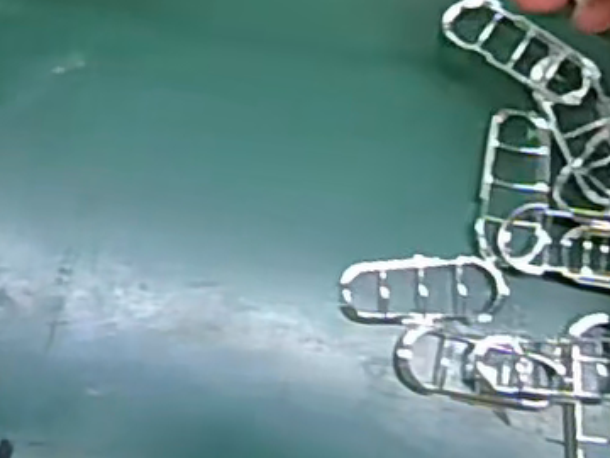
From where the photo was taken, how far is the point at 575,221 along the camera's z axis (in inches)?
13.34

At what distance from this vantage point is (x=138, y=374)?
0.33 metres

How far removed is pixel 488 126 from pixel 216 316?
0.364ft

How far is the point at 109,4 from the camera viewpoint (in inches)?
13.50

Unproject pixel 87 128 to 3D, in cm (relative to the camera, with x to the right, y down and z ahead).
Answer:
(-7.4, -3.4, 33.7)

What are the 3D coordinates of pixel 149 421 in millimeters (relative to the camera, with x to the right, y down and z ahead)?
(-50, 62, 325)

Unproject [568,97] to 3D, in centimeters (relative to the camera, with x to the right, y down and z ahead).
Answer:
(8.7, -4.4, 34.6)

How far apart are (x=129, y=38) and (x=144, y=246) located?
72 mm

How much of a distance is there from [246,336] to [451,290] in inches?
2.69

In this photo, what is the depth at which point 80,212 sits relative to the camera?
0.33 m

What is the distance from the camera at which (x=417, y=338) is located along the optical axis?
33.2cm

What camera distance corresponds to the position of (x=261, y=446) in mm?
328

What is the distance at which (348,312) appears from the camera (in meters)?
0.33

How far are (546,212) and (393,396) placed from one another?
0.08 meters

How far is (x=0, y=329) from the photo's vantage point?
1.064 ft

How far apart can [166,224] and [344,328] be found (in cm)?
6.8

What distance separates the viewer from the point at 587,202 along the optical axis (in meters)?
0.34

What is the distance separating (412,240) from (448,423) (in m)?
0.06
